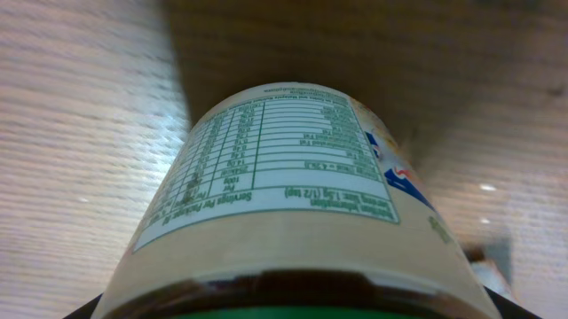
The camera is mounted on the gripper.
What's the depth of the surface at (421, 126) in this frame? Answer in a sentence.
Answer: The surface at (421, 126) appears at a camera distance of 0.087 m.
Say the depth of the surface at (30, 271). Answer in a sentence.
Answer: Relative to the camera, the surface at (30, 271) sits at a depth of 0.134 m.
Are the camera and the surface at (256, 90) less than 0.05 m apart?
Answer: No.
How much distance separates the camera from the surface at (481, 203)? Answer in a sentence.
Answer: The picture puts the surface at (481, 203) at a depth of 0.105 m.
